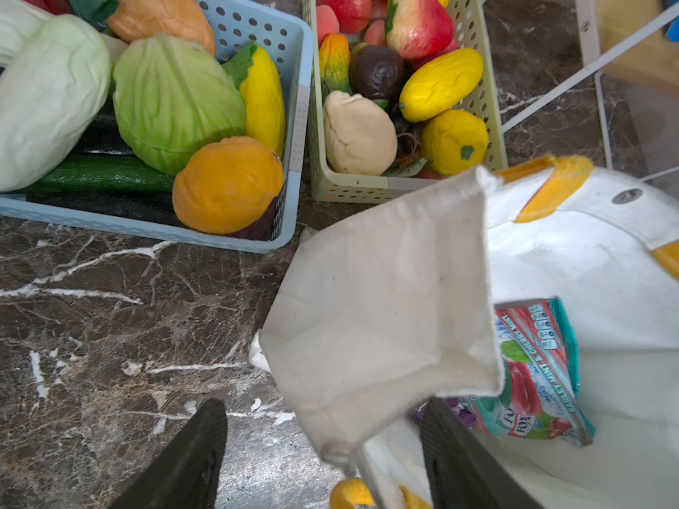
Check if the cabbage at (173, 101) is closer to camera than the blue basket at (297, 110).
yep
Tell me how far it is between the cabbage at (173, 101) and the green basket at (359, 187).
15.8 cm
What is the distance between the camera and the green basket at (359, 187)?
26.4 cm
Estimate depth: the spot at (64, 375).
23.6 cm
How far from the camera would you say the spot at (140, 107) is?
19.1 cm
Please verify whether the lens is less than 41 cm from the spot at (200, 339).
yep
